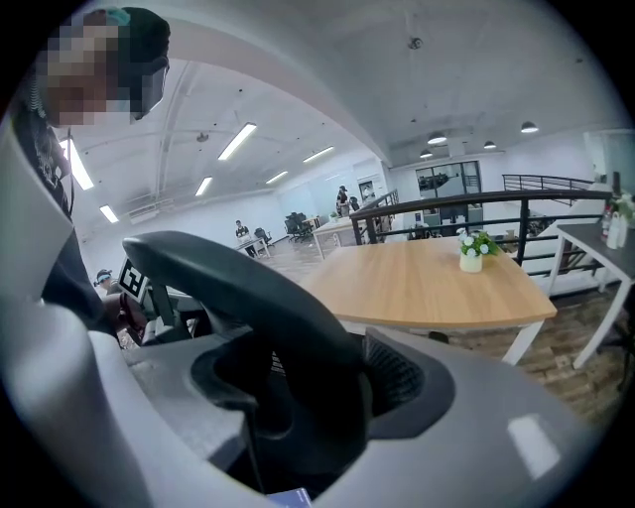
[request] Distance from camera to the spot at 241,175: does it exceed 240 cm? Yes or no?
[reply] Yes.
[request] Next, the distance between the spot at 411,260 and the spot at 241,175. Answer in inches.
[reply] 256.5 in.
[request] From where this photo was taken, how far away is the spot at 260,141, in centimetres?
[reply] 369.1 cm.
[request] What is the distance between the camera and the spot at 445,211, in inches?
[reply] 244.3 in.
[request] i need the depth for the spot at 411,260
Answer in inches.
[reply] 30.9 in.
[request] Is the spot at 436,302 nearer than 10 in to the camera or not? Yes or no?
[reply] No.
